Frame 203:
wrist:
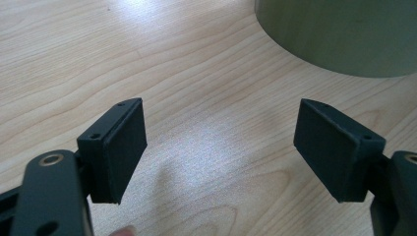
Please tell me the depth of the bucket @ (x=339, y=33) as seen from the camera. 13.6 centimeters
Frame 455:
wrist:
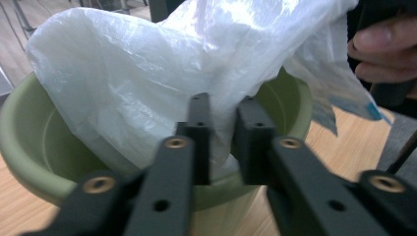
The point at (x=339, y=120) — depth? 42.6 centimeters
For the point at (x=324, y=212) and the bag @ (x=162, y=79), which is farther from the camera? the bag @ (x=162, y=79)
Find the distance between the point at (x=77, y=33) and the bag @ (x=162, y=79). 6.8 centimeters
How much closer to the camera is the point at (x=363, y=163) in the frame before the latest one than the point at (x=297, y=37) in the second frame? 5.0 centimeters
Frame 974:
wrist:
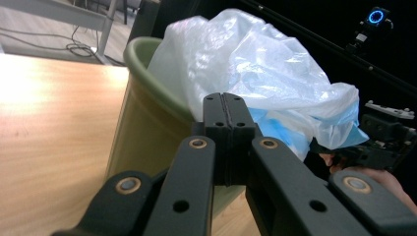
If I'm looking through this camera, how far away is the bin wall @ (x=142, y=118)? 18.1 centimeters
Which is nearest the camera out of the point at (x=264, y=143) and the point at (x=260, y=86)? the point at (x=264, y=143)
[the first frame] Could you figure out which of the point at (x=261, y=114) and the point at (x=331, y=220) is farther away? the point at (x=261, y=114)
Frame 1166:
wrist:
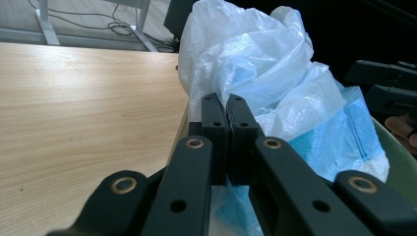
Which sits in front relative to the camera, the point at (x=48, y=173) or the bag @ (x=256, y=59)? the bag @ (x=256, y=59)
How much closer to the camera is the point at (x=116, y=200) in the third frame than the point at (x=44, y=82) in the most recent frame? 28.1 centimeters
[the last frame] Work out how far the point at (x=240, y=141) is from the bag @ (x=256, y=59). 6.9 centimeters
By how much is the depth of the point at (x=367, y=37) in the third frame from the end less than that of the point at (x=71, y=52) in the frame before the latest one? 172.7 centimeters
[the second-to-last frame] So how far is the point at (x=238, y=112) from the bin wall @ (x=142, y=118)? 10.8 centimeters
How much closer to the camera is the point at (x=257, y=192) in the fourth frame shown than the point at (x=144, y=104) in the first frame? 7.0 centimeters
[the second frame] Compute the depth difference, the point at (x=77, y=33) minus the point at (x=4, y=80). -128.1 centimeters
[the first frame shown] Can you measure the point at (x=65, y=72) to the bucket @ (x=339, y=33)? 19.7 centimeters
